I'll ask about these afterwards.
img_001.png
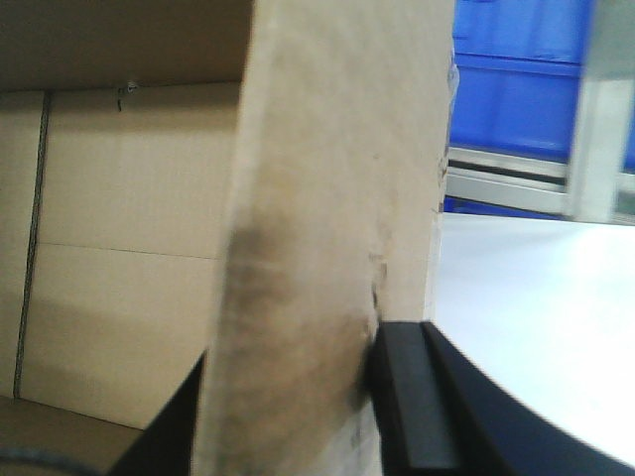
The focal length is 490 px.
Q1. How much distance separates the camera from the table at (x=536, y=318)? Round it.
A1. Roughly 60 cm

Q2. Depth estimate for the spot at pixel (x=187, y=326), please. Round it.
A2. Roughly 36 cm

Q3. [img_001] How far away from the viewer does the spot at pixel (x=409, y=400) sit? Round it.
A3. Roughly 8 cm

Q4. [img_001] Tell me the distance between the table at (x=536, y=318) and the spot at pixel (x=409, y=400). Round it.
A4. Roughly 58 cm

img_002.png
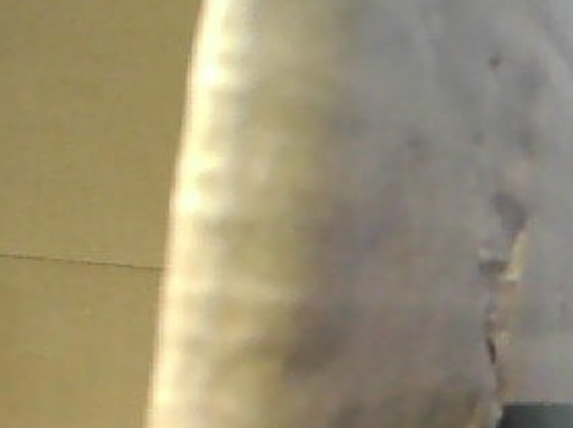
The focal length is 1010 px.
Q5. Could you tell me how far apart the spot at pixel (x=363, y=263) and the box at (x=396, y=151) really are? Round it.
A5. Roughly 1 cm

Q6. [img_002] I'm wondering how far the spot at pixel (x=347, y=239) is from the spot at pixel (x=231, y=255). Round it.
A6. Roughly 1 cm

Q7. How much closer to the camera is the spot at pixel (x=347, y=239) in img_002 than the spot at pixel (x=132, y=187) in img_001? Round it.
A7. 31 cm

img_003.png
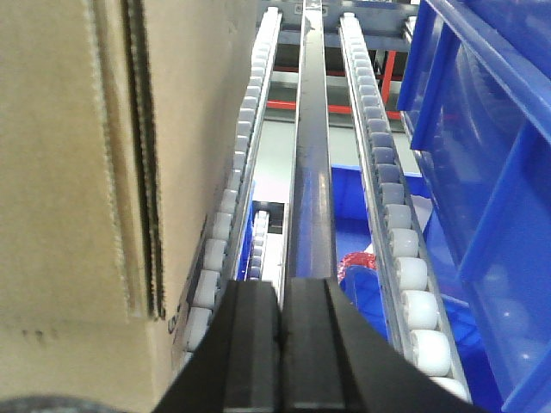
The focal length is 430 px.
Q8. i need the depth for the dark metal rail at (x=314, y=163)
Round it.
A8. Roughly 45 cm

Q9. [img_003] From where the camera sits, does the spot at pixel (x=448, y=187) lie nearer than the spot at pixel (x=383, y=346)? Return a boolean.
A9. False

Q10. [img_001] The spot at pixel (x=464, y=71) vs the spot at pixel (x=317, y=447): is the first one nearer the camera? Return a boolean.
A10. False

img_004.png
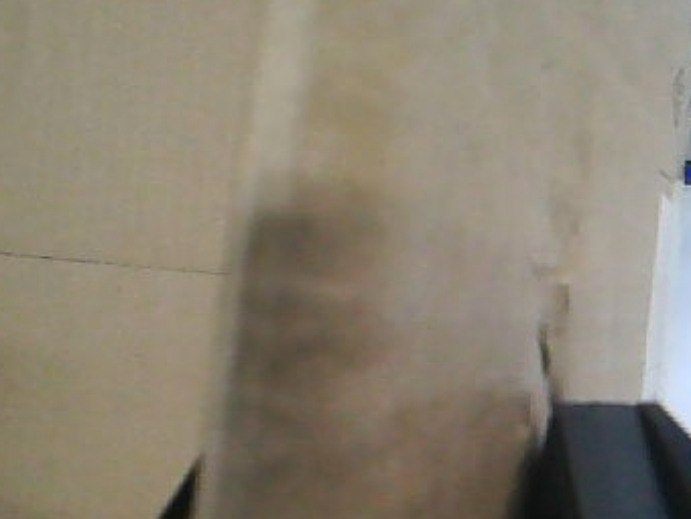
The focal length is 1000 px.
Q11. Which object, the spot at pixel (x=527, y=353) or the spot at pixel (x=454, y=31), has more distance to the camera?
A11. The spot at pixel (x=527, y=353)

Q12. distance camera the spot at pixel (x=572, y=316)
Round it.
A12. Roughly 12 cm

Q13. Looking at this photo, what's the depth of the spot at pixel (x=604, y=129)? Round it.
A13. Roughly 14 cm

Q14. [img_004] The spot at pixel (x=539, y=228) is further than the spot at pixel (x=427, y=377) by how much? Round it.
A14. Roughly 3 cm

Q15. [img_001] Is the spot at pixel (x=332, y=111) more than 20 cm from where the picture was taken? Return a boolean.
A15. False

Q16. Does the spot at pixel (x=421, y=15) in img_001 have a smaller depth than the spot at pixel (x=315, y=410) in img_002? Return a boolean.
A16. False

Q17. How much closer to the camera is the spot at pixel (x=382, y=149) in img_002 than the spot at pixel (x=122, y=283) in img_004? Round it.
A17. 29 cm

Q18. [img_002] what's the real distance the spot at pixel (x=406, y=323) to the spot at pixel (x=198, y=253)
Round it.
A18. Roughly 3 cm

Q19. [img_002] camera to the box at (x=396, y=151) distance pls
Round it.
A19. Roughly 8 cm

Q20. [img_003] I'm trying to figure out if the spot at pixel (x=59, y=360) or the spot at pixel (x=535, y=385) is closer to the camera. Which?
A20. The spot at pixel (x=59, y=360)

